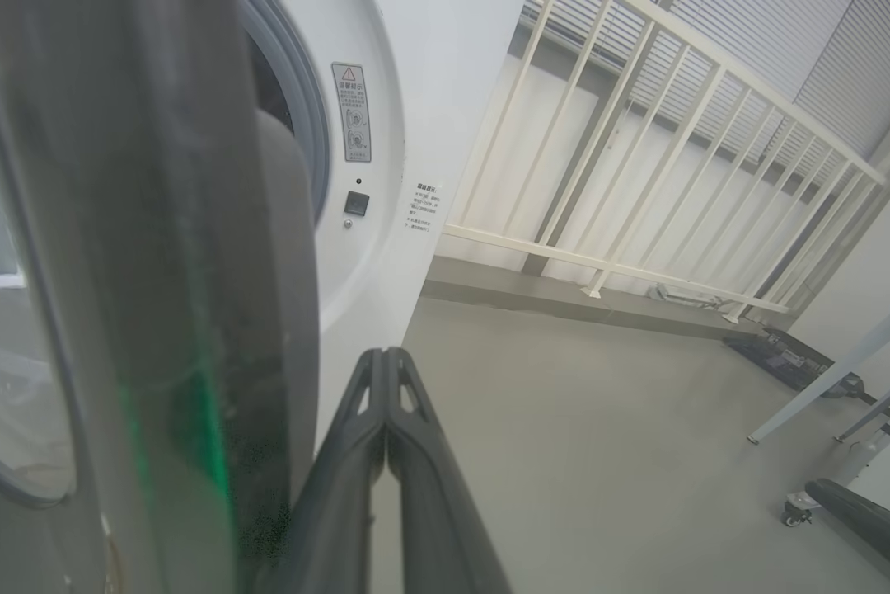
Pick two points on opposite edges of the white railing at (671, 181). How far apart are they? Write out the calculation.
True size ≈ 73.0 cm
Opposite edges: (628, 275), (730, 56)
Size in the image = √((730 − 628)² + (275 − 56)²) = 242 px
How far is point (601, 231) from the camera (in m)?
1.403
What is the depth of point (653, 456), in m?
0.912
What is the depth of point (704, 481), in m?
0.881
